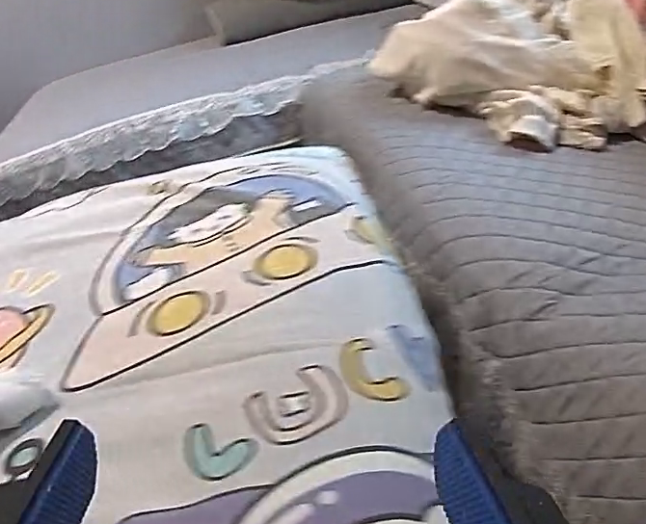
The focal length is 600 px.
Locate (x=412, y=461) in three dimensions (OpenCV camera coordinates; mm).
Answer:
(48, 105, 299)

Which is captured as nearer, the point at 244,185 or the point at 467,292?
the point at 244,185

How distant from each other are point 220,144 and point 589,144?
899 mm

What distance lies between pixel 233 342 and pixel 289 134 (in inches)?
43.96

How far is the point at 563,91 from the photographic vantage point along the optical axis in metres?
0.874

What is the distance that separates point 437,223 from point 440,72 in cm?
36.2

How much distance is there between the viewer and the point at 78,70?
2.168 m

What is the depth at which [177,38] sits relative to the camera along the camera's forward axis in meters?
2.207

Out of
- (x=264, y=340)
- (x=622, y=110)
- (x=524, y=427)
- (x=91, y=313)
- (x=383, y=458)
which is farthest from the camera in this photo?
(x=622, y=110)

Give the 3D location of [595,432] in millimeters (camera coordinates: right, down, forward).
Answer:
(246, 149, 475)

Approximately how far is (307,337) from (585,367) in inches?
11.22

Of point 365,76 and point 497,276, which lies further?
point 365,76

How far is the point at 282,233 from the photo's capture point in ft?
1.630

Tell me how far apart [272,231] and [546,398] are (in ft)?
1.006

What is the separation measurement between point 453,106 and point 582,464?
2.277ft

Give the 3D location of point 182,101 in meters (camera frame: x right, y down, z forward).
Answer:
(-0.354, -0.414, 1.454)

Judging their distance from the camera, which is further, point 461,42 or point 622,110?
point 461,42

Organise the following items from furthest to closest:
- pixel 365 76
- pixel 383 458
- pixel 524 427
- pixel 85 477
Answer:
pixel 365 76 → pixel 524 427 → pixel 383 458 → pixel 85 477

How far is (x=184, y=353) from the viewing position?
0.387 m

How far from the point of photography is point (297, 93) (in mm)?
1426

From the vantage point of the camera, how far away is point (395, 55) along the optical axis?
1.067 meters

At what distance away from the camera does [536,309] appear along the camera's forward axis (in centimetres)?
57.9

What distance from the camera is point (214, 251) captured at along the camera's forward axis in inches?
19.37
